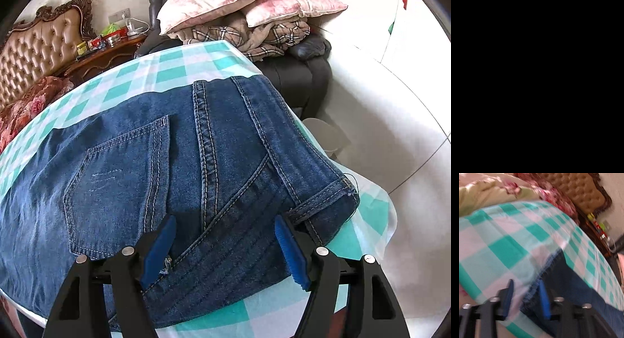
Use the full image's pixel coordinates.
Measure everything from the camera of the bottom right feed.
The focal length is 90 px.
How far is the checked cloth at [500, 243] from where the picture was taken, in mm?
about 156 millimeters
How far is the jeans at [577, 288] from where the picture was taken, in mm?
about 205 millimeters
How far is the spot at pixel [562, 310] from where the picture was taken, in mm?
about 63 millimeters
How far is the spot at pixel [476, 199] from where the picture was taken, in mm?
about 235 millimeters
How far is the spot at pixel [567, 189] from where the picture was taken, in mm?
about 1128 millimeters
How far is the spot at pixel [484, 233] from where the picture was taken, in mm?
about 147 millimeters
